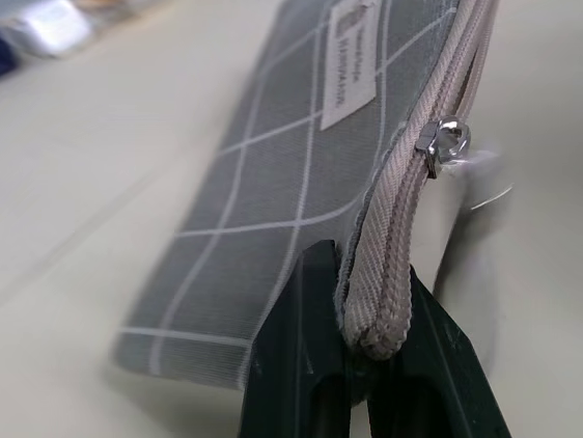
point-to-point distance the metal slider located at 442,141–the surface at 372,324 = 3.7 cm
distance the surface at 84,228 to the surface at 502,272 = 18.4 cm
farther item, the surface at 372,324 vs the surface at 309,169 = the surface at 309,169
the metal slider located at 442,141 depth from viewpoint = 7.5 cm
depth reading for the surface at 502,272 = 12.1 cm
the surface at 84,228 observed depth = 20.2 cm
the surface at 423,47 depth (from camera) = 10.3 cm
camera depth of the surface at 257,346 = 6.3 cm
